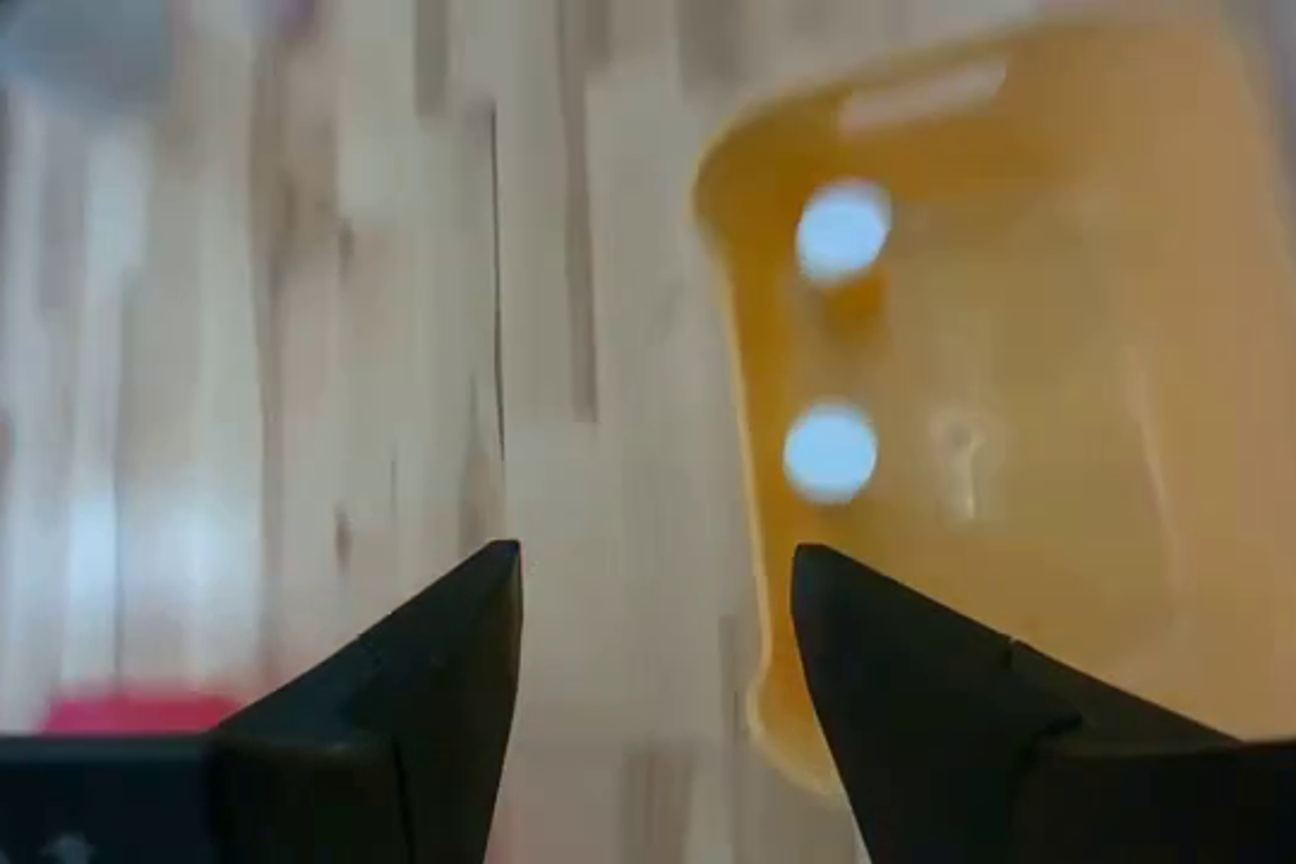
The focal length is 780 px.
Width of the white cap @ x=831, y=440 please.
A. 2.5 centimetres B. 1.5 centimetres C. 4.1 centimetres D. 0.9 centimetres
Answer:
A. 2.5 centimetres
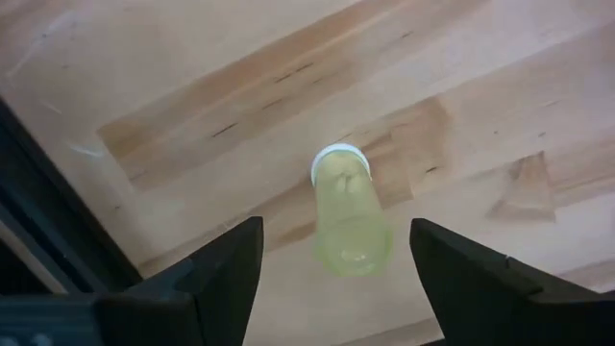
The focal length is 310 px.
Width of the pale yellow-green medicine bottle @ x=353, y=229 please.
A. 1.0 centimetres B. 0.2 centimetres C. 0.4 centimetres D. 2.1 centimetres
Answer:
D. 2.1 centimetres
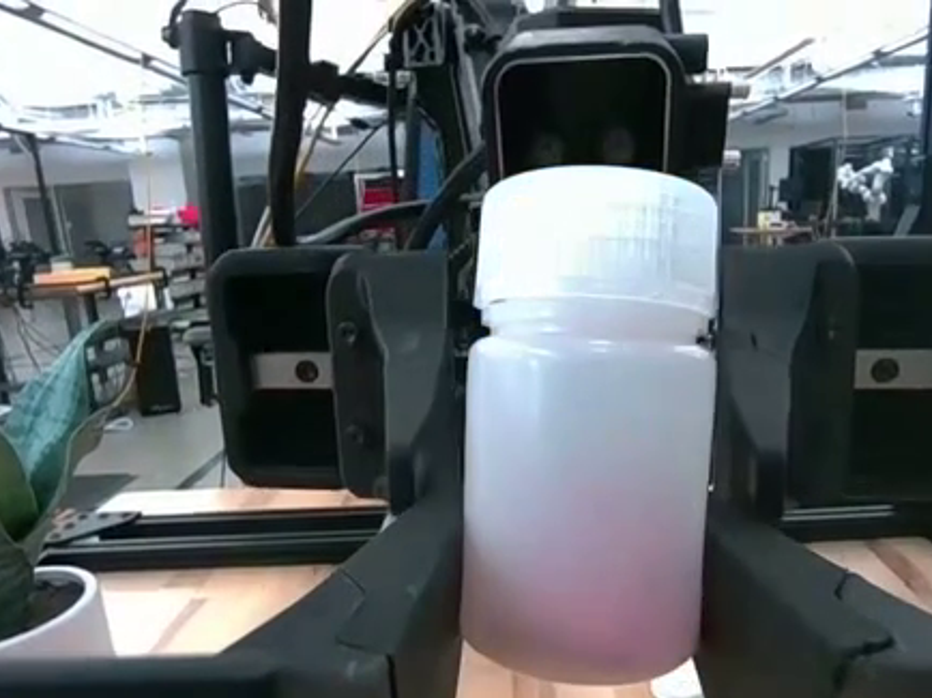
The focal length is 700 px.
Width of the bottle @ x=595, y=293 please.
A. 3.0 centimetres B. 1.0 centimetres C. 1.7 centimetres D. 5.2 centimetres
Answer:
A. 3.0 centimetres
